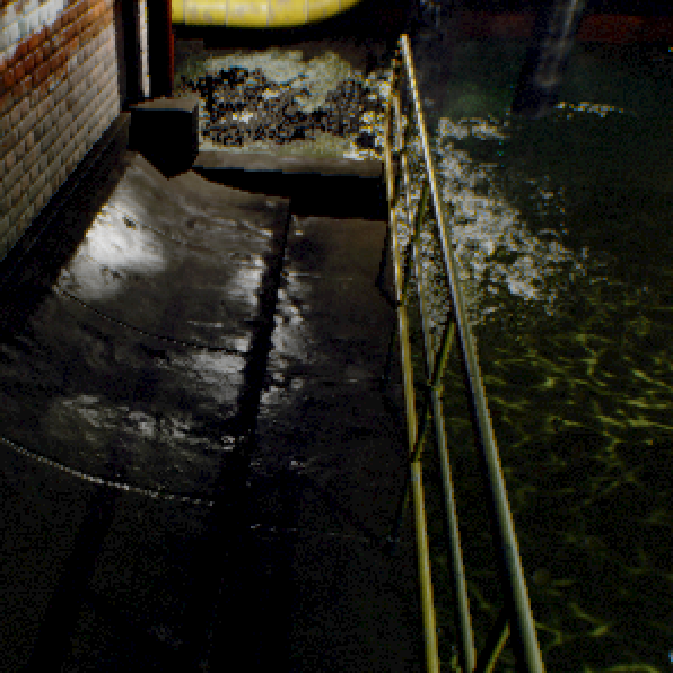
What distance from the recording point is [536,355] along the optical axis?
15.1m

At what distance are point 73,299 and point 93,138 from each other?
177 cm

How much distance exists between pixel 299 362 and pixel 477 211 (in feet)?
50.1

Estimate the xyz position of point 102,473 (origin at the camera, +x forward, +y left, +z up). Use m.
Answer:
(3.25, 1.11, -0.64)

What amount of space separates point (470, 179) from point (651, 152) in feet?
12.8

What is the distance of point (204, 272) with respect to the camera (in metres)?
5.07

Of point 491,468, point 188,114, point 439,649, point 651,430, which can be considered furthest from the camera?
point 651,430

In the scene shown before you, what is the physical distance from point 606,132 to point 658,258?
10.3ft

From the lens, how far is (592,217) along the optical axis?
19.3m

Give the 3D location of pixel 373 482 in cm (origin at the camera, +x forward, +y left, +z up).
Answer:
(370, -17, -75)

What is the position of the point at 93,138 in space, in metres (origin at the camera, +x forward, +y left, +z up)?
(5.38, 1.82, 1.45)

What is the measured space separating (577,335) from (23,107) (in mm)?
13576

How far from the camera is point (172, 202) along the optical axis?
574cm

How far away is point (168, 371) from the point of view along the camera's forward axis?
404 cm

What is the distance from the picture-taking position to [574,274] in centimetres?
1779

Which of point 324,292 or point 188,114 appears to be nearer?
point 324,292

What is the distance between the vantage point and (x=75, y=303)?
4117 mm

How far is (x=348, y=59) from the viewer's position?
1018cm

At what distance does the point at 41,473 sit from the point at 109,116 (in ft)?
11.8

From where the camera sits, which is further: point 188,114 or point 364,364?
point 188,114

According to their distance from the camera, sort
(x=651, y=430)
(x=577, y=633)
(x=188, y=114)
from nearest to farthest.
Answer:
(x=188, y=114)
(x=577, y=633)
(x=651, y=430)

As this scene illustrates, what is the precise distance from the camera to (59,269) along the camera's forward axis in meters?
4.26

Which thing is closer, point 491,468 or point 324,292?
point 491,468
